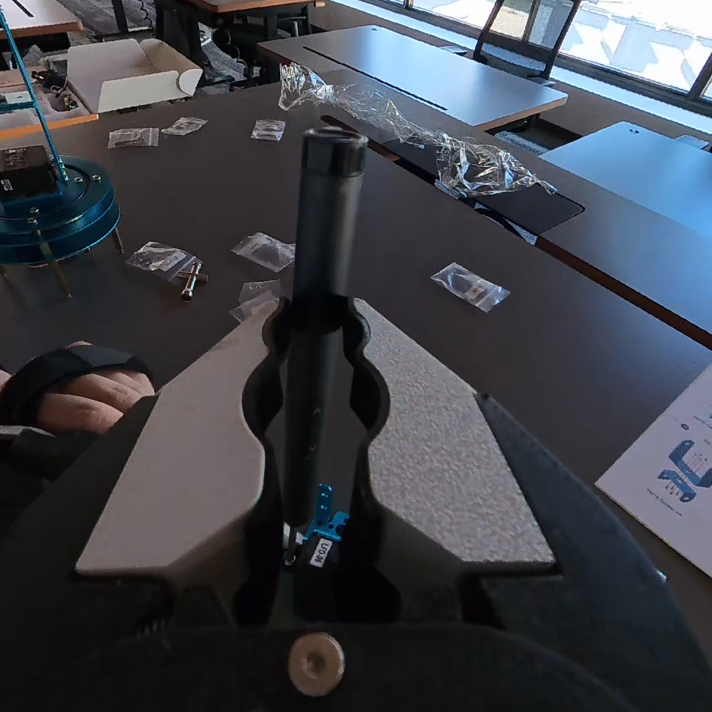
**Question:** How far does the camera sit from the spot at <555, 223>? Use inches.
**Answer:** 20.5

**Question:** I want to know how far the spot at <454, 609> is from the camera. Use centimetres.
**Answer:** 6.0

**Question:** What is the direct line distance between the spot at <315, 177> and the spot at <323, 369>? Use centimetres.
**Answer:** 6.1

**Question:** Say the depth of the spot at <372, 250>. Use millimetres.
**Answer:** 460

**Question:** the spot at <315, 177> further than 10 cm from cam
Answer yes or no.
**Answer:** Yes.

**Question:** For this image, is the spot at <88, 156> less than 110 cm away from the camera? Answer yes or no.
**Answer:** Yes.

